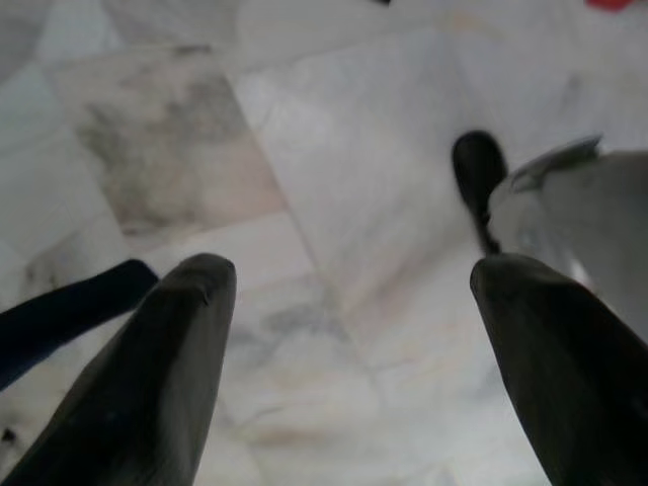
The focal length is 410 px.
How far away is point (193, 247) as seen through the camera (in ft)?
2.294

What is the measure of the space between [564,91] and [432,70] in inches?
6.99

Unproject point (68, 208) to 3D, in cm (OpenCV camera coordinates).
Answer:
(-49.0, -6.8, 78.1)

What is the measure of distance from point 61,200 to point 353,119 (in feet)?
1.906

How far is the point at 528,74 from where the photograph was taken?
1.838 feet

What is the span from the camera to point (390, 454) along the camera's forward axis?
676 millimetres

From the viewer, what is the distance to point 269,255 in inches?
26.40

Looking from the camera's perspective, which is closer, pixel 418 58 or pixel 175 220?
pixel 418 58

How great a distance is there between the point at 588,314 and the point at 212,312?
0.214ft

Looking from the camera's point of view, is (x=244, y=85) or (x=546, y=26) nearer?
(x=546, y=26)

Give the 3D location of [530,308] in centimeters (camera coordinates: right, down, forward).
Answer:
(3.7, 1.2, 7.5)

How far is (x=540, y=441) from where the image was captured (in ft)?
0.244

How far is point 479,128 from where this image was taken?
0.580 m

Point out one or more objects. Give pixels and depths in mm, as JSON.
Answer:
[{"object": "marble floor", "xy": [334, 182], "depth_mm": 632}]

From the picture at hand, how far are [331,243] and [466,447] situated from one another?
38.2cm

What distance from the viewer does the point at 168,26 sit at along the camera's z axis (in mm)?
656

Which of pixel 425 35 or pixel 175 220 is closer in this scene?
pixel 425 35

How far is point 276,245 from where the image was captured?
0.665 m
